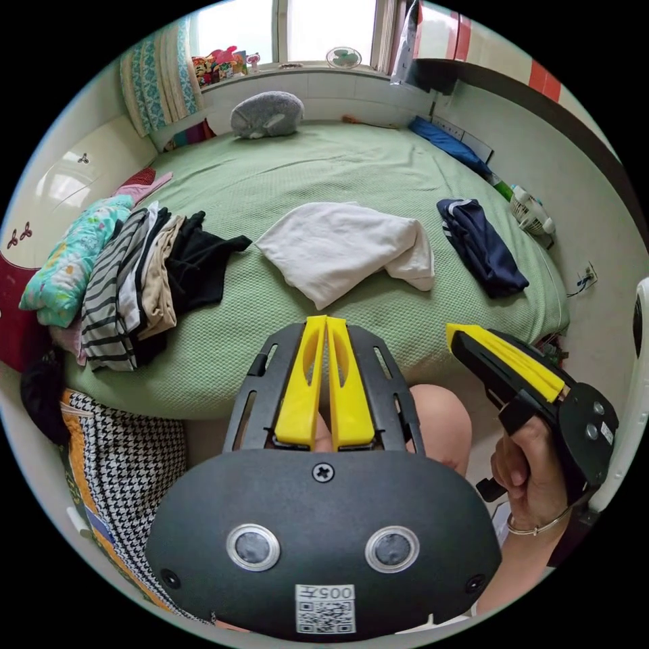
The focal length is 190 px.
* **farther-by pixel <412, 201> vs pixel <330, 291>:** 13.9 cm
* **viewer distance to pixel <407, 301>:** 36.3 cm
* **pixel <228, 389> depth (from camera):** 32.2 cm
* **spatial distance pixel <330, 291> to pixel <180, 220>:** 46.1 cm
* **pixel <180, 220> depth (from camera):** 36.7 cm
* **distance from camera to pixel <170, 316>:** 29.7 cm
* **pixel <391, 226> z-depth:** 33.7 cm
